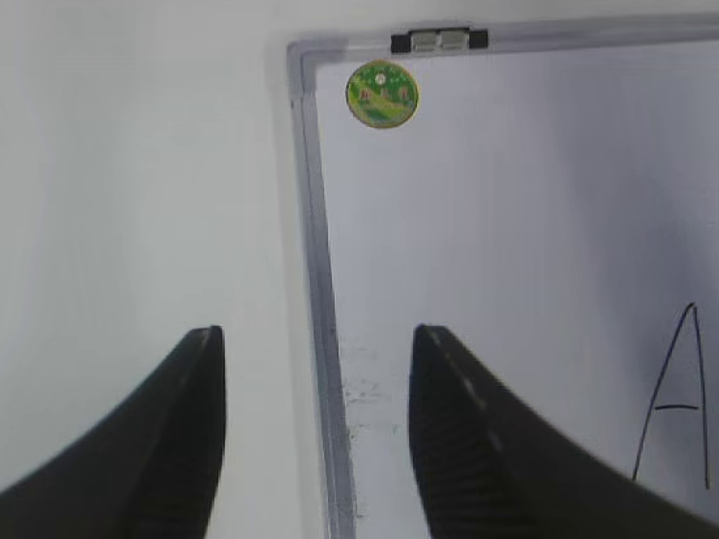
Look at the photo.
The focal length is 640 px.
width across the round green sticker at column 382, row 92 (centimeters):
5
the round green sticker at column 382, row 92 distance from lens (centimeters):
48
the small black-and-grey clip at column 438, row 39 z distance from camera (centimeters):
49
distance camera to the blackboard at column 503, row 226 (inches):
18
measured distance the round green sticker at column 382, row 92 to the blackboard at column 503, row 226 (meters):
0.13
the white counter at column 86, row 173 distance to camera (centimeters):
46
